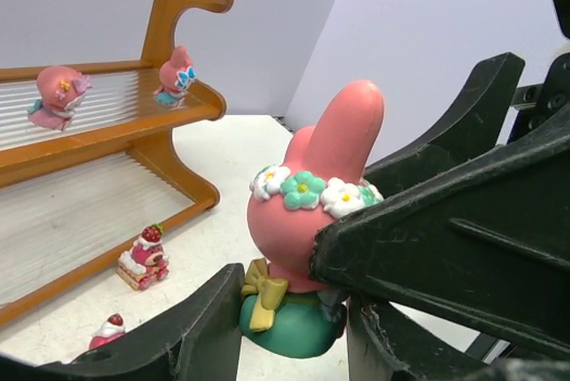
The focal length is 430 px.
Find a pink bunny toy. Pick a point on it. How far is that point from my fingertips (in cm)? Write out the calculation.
Where the fingertips would meet: pixel (294, 277), depth ≈ 14.9 cm
Pink bunny toy: pixel (62, 85), depth ≈ 37.2 cm
Ahead = object depth − fingertip depth = 37.2 − 14.9 = 22.3 cm
Right of the fingertips ≈ -21.3 cm
Down from the fingertips ≈ -14.3 cm
Total distance = √(ahead² + right² + down²) = √(22.3² + (-21.3)² + (-14.3)²) = 34.0 cm
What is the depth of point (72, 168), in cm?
60.5
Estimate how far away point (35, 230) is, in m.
0.497
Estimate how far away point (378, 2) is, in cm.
92.5
